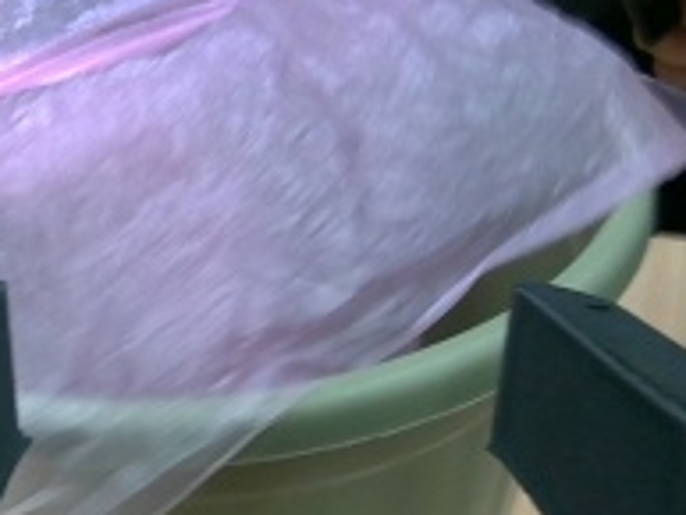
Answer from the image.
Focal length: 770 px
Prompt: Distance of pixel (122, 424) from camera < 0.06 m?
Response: no

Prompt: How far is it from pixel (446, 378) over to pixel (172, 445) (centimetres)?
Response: about 5 cm

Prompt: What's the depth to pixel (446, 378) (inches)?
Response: about 6 in

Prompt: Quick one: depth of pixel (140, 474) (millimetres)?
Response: about 133 mm

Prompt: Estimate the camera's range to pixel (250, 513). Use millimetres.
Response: about 162 mm

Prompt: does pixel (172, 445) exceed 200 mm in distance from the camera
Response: no

